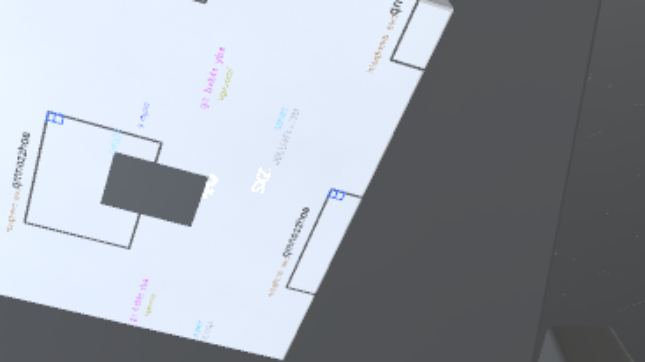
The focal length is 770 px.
range to the box at (155, 88)	25.3 centimeters
the box at (155, 88) to the point at (601, 324) dist	151.4 centimeters
the point at (162, 348) depth	42.1 centimeters
spatial distance the point at (162, 348) to the point at (169, 25)	23.3 centimeters
